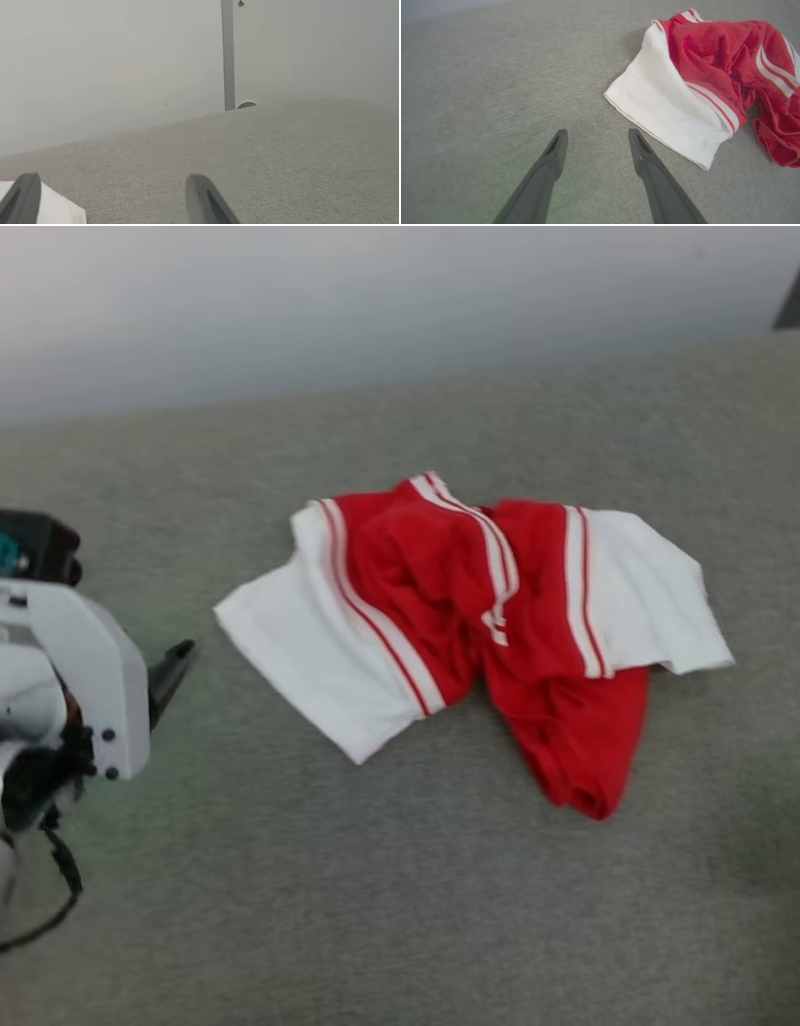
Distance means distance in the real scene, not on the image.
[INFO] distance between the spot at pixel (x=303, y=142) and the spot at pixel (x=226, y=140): 2.8 inches
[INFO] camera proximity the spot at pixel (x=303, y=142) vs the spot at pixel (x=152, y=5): the spot at pixel (x=303, y=142)
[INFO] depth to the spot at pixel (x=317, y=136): 15.8 inches
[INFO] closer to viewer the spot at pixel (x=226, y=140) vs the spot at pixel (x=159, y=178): the spot at pixel (x=159, y=178)
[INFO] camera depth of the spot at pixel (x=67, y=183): 13.0 inches
